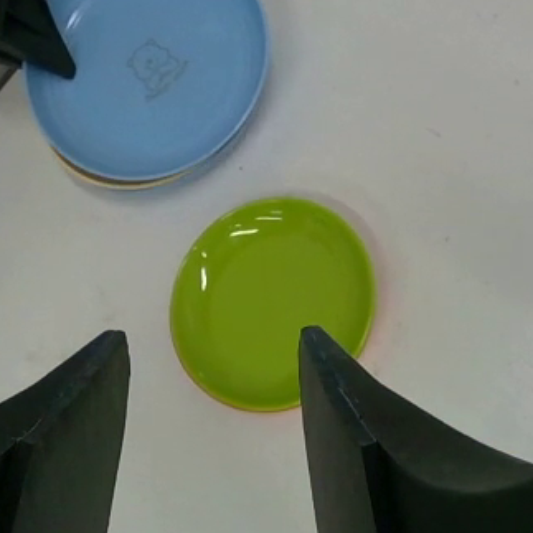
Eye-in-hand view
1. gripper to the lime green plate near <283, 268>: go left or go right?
right
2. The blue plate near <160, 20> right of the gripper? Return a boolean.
False
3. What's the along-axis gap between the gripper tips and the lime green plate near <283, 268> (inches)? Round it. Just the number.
8
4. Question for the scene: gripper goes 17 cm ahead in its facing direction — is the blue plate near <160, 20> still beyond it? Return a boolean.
True
